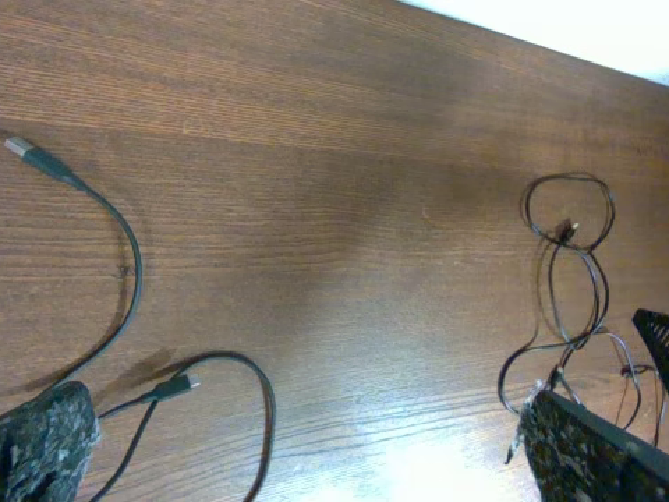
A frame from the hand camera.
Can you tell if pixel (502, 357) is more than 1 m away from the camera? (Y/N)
N.

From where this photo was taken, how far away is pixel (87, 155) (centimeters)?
Roughly 30.1 cm.

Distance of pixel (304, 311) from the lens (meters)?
Roughly 0.388 m from the viewpoint.

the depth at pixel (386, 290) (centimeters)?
43.2 cm or so.

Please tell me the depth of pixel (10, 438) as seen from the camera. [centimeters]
Maybe 6.7 cm.

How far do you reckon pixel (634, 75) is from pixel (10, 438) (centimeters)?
Around 79.0 cm, point to point.

